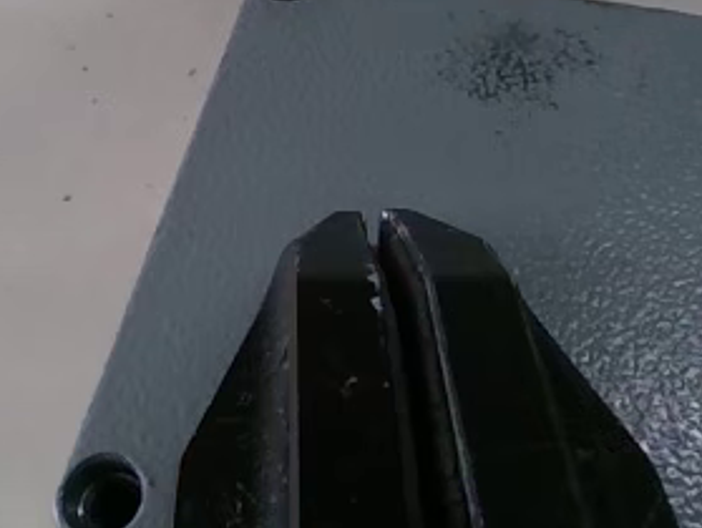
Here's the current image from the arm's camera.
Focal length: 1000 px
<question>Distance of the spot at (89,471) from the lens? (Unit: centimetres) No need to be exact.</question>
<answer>about 9 centimetres</answer>
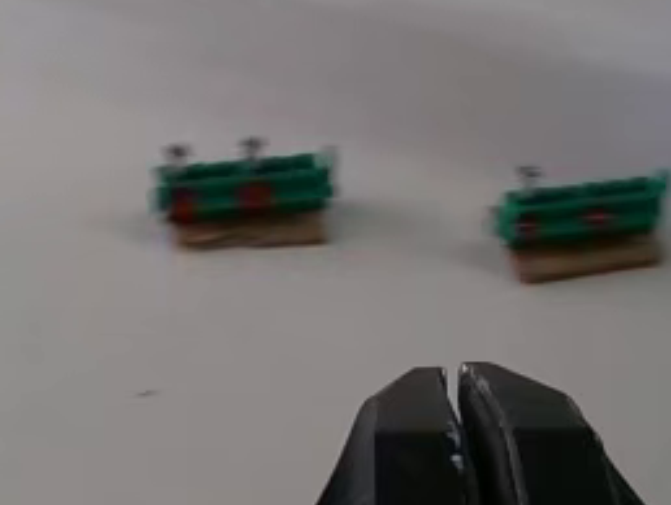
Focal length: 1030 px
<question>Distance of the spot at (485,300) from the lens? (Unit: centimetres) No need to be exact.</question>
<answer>about 27 centimetres</answer>
